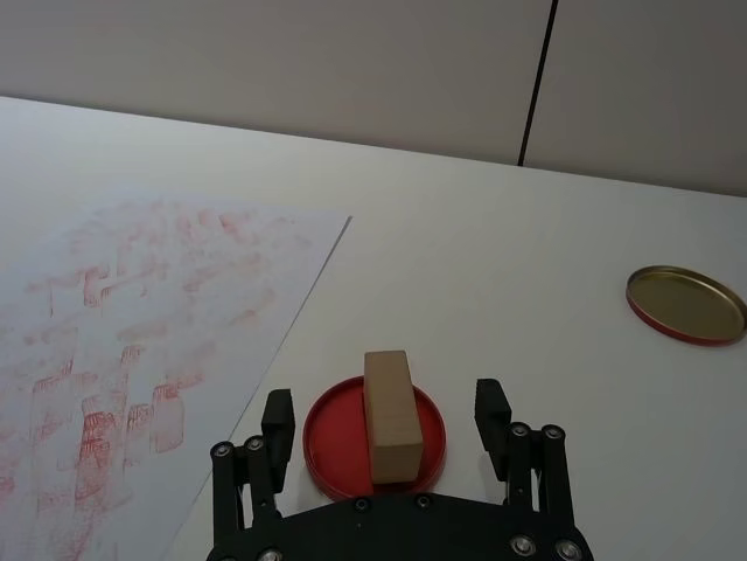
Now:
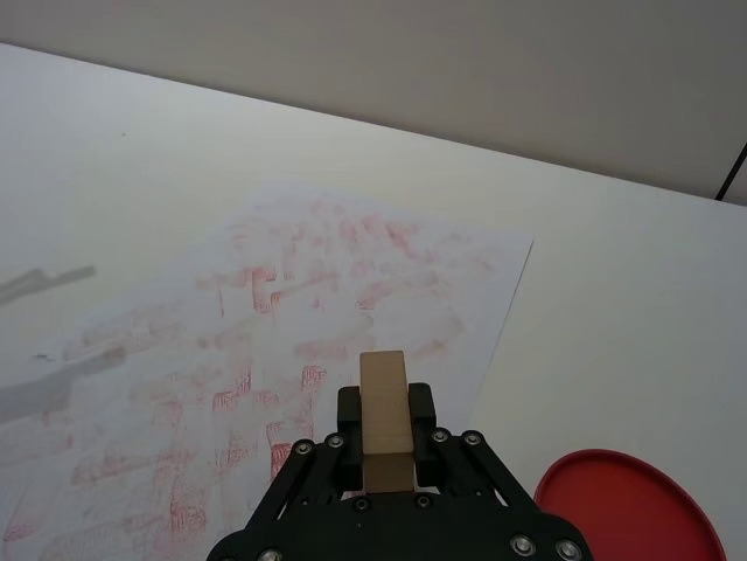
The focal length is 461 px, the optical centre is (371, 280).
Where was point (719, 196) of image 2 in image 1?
[520, 162]
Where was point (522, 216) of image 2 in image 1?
[345, 196]
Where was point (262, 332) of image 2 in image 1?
[88, 323]
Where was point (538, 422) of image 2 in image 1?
[327, 364]
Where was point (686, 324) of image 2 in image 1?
[468, 269]
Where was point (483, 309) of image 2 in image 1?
[296, 278]
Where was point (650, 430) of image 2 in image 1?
[420, 357]
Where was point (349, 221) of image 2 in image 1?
[185, 217]
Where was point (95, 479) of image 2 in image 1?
out of view
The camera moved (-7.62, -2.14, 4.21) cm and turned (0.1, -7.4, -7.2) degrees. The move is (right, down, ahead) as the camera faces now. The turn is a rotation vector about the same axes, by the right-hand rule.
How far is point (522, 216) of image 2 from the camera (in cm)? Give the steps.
In image 1: (345, 196)
Lens distortion: small
Corrected for the turn = (345, 196) rotated by (-0.1, 7.4, 7.2) degrees = (415, 198)
Parallax in x = 415 - 522 = -107 px
Pixels from centre = 415 - 371 = 44 px
Depth = (focal length · move right - pixels from centre · move ahead) / parallax = (461 · (-7.62) - 44 · 4.21) / (-107) = (-3512.82 - 185.24) / (-107) = -3698.06 / (-107) = 34.6 cm
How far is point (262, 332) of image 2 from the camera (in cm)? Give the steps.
In image 1: (88, 323)
Lens distortion: small
Corrected for the turn = (88, 323) rotated by (-0.1, 7.4, 7.2) degrees = (161, 291)
Parallax in x = 161 - 262 = -101 px
Pixels from centre = 161 - 371 = -210 px
Depth = (focal length · move right - pixels from centre · move ahead) / parallax = (461 · (-7.62) - (-210) · 4.21) / (-101) = (-3512.82 - (-884.1)) / (-101) = -2628.72 / (-101) = 26.0 cm
